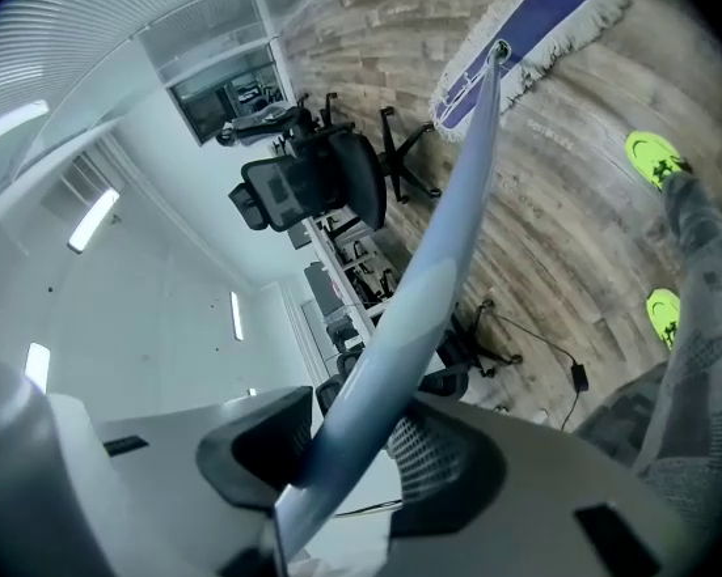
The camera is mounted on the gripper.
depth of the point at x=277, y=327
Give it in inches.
191.8 inches
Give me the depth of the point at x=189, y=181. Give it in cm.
252.6 centimeters
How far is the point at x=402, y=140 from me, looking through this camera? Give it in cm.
114.7 centimeters
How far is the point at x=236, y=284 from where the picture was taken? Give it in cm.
458.3 centimeters
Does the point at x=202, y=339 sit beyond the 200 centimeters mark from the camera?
yep
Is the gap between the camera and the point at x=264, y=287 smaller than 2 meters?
nope
